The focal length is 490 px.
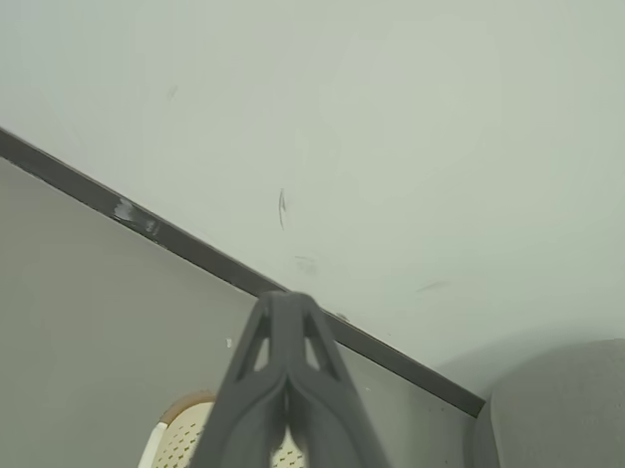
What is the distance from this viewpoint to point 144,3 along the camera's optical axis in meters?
0.55

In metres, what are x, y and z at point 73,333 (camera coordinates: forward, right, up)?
(0.569, -0.288, -0.120)

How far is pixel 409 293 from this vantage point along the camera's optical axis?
0.73 meters

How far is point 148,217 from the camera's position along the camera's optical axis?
28.70 inches

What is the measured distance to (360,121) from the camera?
591 mm

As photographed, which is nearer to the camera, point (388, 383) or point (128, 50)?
point (128, 50)

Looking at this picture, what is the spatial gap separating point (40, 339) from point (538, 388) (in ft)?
2.14

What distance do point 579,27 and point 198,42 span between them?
1.353ft

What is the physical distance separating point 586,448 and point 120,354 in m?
0.57

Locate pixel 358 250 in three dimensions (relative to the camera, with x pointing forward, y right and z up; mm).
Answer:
(706, 68, -25)

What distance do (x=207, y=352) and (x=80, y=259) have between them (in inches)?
8.54

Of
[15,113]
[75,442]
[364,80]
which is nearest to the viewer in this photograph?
[75,442]

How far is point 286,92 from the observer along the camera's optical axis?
0.58 m

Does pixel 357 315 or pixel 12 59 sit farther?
pixel 357 315

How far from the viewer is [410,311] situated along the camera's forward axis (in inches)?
29.79

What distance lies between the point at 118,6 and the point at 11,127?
26.5 centimetres

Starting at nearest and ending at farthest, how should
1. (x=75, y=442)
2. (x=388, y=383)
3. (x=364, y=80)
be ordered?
(x=75, y=442) < (x=364, y=80) < (x=388, y=383)

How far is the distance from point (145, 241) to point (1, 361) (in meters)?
0.28

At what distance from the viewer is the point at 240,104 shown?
60.2 centimetres

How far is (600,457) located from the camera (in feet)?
1.79

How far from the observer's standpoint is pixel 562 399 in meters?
0.63

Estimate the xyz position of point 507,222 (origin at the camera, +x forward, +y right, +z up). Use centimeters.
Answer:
(63.8, 25.6, 1.4)
